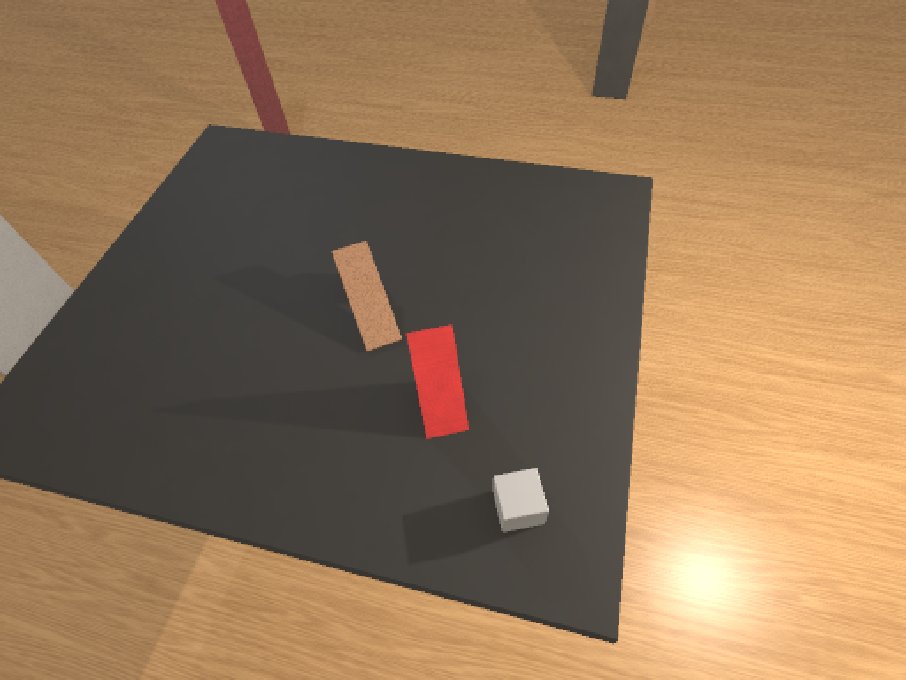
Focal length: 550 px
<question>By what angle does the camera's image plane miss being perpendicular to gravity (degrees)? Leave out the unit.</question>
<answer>34</answer>
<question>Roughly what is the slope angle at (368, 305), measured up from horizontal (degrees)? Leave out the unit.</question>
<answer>26</answer>
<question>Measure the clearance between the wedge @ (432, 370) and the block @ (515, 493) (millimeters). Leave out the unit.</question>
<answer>96</answer>
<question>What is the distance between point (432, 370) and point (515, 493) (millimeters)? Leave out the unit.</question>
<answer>196</answer>
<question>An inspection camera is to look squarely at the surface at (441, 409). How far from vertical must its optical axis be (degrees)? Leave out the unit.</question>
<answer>57</answer>
